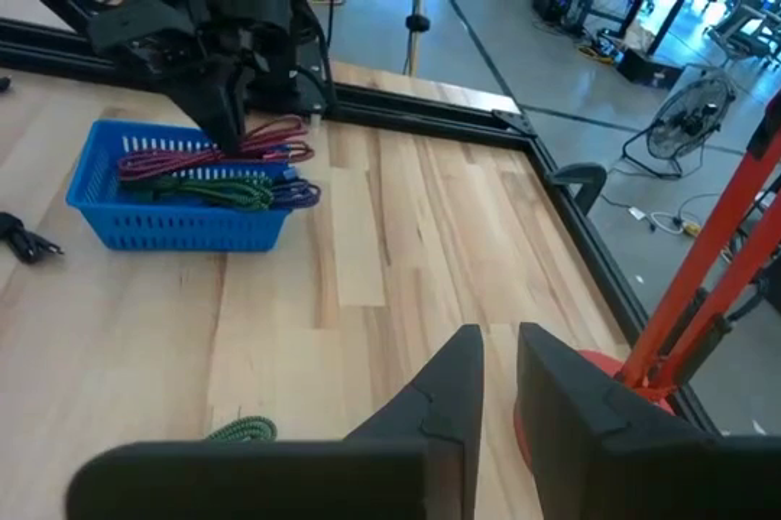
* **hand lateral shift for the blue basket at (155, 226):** left by 24.7 centimeters
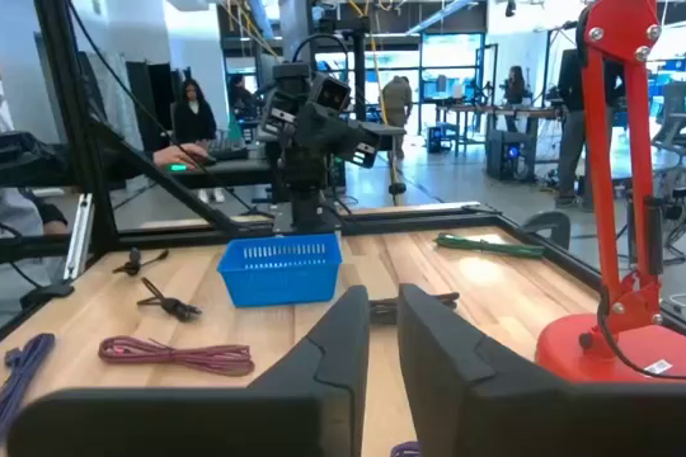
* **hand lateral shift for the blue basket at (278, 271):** left by 9.2 centimeters
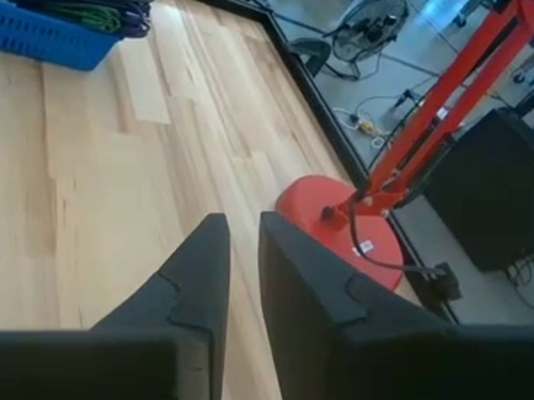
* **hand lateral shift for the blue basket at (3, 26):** left by 19.0 centimeters
